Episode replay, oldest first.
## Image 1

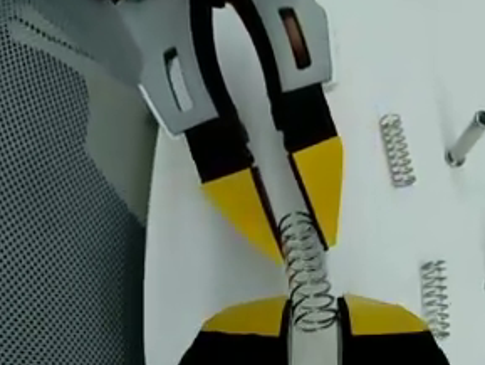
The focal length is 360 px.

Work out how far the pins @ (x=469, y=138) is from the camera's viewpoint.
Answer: 19.0 cm
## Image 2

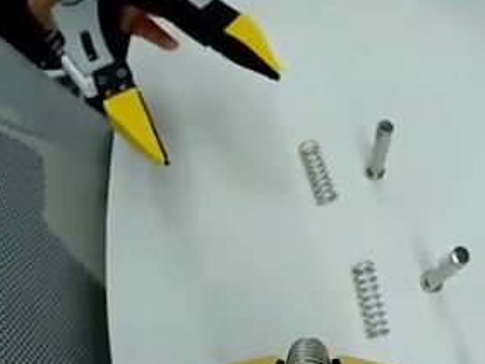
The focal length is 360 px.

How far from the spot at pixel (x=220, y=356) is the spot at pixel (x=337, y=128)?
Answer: 20.8 cm
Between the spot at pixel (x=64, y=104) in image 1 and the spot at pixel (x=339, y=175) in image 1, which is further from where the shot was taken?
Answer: the spot at pixel (x=64, y=104) in image 1
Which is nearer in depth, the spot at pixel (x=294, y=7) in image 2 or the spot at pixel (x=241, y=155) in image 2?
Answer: the spot at pixel (x=241, y=155) in image 2
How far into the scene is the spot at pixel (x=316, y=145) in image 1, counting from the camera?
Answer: 13.7 cm
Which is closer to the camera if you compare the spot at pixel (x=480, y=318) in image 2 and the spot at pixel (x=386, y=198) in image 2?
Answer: the spot at pixel (x=480, y=318) in image 2
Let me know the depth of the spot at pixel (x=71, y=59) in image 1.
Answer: 24.4 cm
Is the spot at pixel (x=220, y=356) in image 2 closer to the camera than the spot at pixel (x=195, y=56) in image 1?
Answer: nope
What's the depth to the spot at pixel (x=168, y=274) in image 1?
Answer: 23.9 cm
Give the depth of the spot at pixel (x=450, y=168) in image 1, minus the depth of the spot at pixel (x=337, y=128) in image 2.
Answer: -8.2 cm
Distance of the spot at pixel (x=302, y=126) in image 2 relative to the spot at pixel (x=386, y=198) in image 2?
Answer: 9.8 cm
